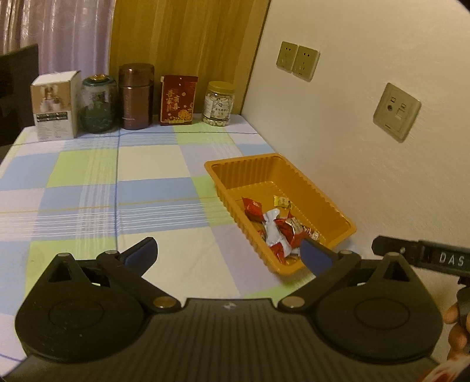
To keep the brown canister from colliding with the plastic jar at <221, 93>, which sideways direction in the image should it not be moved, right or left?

right

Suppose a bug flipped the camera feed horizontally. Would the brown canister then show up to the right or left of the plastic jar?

right

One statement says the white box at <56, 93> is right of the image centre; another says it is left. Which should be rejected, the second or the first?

the first

